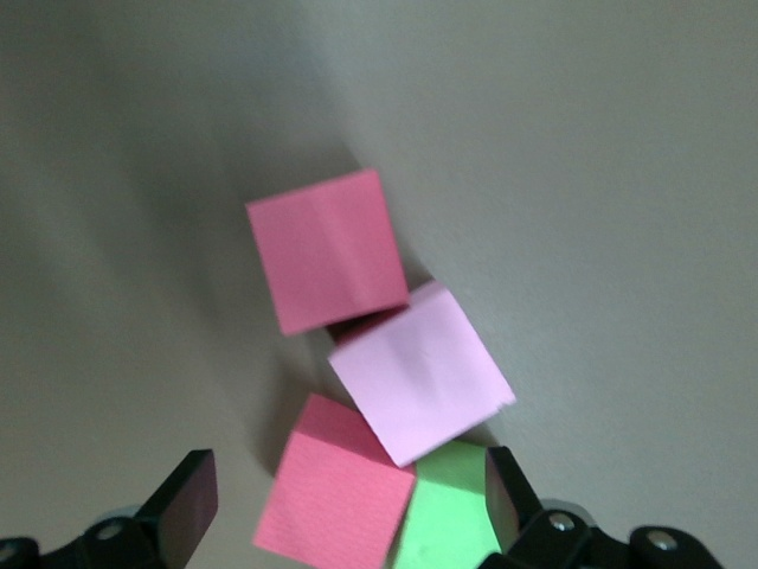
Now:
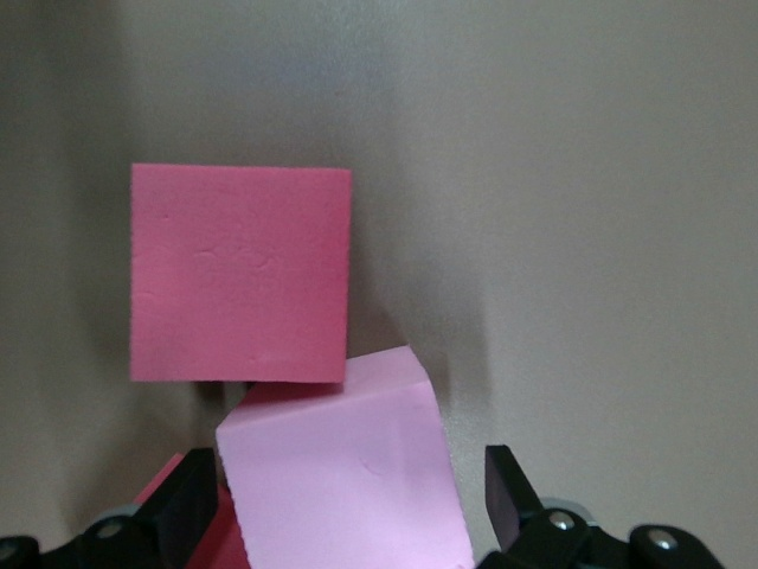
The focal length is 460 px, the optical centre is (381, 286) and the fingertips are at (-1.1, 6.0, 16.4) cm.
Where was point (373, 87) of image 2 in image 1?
[371, 103]
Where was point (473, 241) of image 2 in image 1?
[471, 189]
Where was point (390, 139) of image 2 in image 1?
[392, 135]
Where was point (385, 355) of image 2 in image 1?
[429, 285]
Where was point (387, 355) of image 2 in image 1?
[431, 284]
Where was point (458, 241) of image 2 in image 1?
[461, 192]
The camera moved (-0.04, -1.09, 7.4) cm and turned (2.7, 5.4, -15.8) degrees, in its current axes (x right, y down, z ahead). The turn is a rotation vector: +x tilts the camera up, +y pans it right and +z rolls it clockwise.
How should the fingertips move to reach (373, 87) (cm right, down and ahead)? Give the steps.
In image 1: (371, 103)
Lens distortion: small
With the camera's turn undone = (371, 103) rotated by (-2.7, -5.4, 15.8) degrees = (375, 125)
Parallax in y = 125 - 87 = 38 px
Pixels from centre = 125 - 286 = -161 px
Depth = (focal length * move down - pixels from centre * move ahead) / parallax = (460 * (-1.09) - (-161) * 7.4) / 38 = (-501.4 - (-1191.4)) / 38 = 690 / 38 = 18.2 cm
Right of the camera = (x - centre x) * depth / focal length = (373 - 381) * 18.2 / 460 = -0.3 cm
Down from the camera = (y - centre y) * depth / focal length = (87 - 286) * 18.2 / 460 = -7.9 cm
From the fingertips = (right, down, depth) - fingertips = (-0.3, -7.9, 18.2) - (-1.1, 6.0, 16.4) = (0.8, -13.9, 1.8) cm
Would the fingertips close on that exact spot? no
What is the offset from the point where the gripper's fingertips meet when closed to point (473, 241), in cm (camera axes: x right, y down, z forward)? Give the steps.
In image 1: (471, 189)
Lens distortion: small
With the camera's turn undone = (471, 189) rotated by (-2.7, -5.4, 15.8) degrees = (446, 234)
Parallax in x = 446 - 473 = -27 px
Pixels from centre = 446 - 381 = 65 px
Depth = (focal length * move right - pixels from centre * move ahead) / parallax = (460 * (-0.04) - 65 * 7.4) / (-27) = (-18.4 - 481) / (-27) = -499.4 / (-27) = 18.5 cm
Right of the camera = (x - centre x) * depth / focal length = (473 - 381) * 18.5 / 460 = 3.7 cm
Down from the camera = (y - centre y) * depth / focal length = (241 - 286) * 18.5 / 460 = -1.8 cm
From the fingertips = (right, down, depth) - fingertips = (3.7, -1.8, 18.5) - (-1.1, 6.0, 16.4) = (4.8, -7.8, 2.1) cm
Would the fingertips close on that exact spot? no
